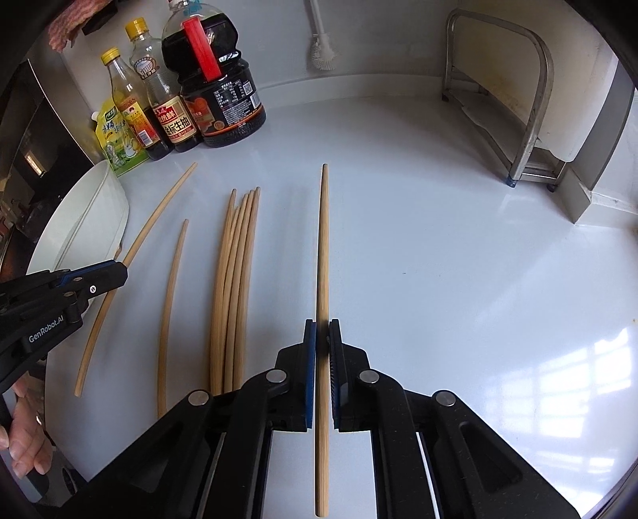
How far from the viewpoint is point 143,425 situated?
5.32 inches

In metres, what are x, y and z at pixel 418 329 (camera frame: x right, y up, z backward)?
(0.063, -0.037, -0.146)

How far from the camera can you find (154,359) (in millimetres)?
163

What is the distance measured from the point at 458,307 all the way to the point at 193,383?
7.74 inches

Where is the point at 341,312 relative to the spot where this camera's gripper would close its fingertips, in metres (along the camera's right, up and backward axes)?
(0.013, 0.010, -0.031)

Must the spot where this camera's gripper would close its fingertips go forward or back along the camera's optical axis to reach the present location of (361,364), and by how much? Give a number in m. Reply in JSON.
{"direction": "back", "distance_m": 0.044}

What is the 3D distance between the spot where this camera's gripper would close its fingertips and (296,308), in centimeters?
4.3

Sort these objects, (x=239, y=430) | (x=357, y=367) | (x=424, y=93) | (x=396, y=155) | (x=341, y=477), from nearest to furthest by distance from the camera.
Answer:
(x=239, y=430), (x=357, y=367), (x=341, y=477), (x=396, y=155), (x=424, y=93)

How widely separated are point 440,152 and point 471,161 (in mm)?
37

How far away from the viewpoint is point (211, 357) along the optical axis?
0.506 feet

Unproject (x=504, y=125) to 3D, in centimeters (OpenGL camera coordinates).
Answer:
(23.4, 18.7, -20.3)

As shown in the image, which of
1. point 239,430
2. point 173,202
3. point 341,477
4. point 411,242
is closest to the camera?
point 239,430

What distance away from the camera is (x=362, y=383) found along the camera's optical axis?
0.234 feet

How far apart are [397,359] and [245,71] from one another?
1.167ft

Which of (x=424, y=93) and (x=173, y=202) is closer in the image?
(x=173, y=202)

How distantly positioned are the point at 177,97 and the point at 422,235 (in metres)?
0.369

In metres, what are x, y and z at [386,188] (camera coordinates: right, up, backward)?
(0.059, 0.075, -0.206)

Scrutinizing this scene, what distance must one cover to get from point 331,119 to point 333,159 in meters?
0.099

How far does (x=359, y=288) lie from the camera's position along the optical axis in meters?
0.166

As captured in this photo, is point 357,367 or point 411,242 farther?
point 411,242

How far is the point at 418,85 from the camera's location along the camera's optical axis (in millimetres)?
277

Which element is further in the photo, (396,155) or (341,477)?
(396,155)

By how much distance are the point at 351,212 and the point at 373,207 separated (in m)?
0.020

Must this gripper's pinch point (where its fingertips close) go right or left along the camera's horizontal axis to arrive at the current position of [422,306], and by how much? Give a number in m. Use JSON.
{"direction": "right", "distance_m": 0.067}

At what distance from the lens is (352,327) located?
0.154 m

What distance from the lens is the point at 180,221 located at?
0.774 feet

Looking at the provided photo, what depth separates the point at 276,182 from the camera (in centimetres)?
23.3
